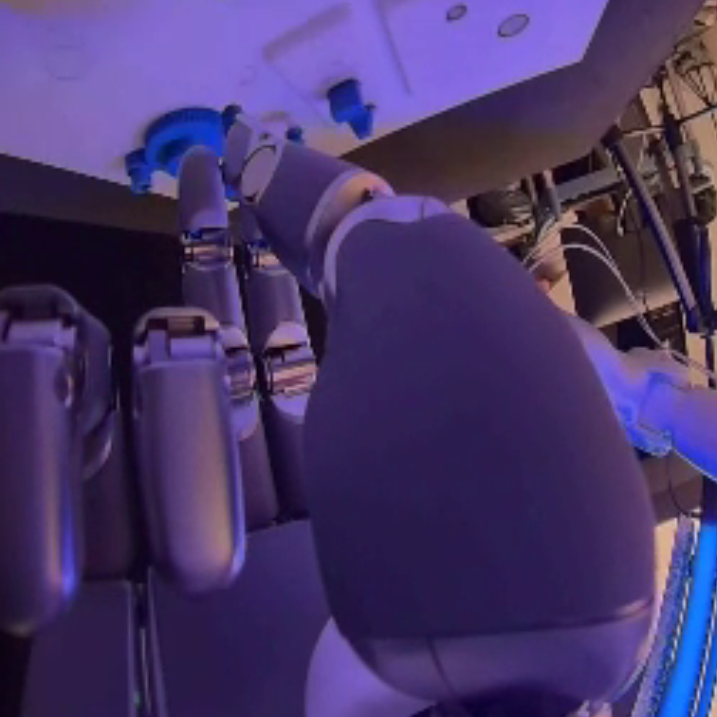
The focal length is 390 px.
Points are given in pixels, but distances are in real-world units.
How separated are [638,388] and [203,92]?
532mm

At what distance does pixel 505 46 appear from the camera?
227 mm

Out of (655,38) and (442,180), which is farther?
(442,180)

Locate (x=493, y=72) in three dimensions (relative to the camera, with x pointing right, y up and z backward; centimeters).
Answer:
(11.2, 18.1, -26.2)

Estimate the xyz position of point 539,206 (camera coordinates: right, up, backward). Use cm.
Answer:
(67.7, 43.5, -128.4)

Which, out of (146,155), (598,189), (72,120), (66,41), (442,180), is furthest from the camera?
(598,189)

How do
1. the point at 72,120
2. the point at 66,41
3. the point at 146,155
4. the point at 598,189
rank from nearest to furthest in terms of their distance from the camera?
the point at 66,41
the point at 72,120
the point at 146,155
the point at 598,189

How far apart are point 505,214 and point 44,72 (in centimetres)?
161.6

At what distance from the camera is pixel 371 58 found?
21.2cm

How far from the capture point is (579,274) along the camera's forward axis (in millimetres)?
1306

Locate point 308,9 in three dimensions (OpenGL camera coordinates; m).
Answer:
(-0.025, 0.142, -0.161)

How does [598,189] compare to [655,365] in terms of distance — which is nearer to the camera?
[655,365]

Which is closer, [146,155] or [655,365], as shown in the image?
[146,155]

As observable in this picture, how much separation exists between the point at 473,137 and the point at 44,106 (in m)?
0.414

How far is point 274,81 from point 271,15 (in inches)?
2.07

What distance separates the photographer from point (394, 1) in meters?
0.167

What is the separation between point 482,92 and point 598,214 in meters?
1.368

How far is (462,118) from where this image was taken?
1.137 feet

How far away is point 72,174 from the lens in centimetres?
22.3

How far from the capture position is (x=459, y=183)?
569 millimetres

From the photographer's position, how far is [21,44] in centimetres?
10.6

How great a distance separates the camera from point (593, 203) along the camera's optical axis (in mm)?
1355
